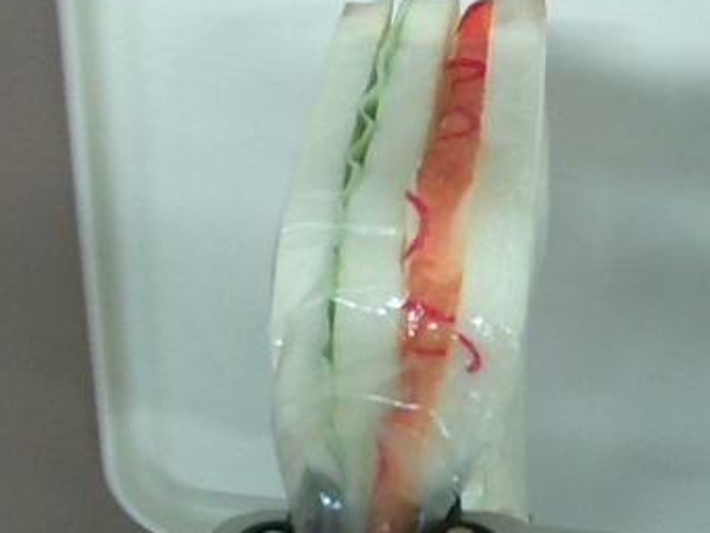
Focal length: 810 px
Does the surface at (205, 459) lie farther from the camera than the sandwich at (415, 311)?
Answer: Yes
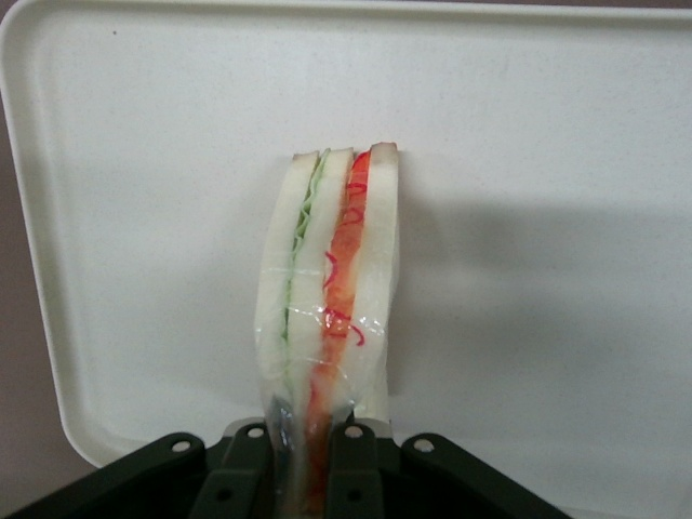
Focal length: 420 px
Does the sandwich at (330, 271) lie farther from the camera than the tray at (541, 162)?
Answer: No
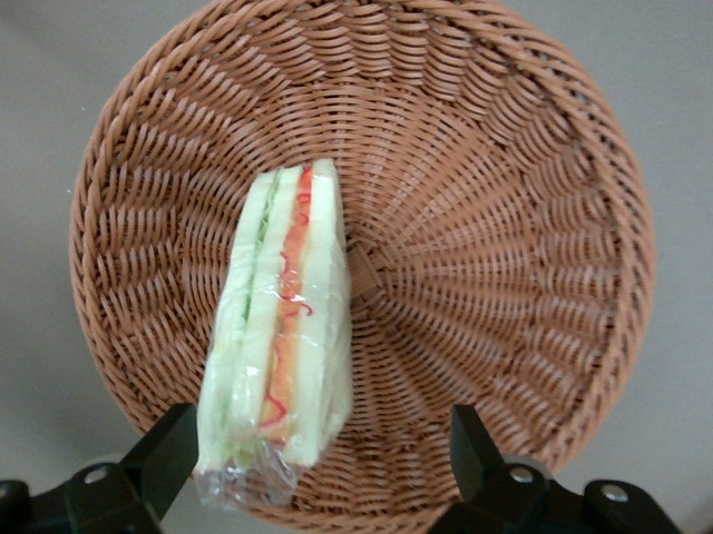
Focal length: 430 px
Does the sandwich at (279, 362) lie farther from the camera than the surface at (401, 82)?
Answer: No
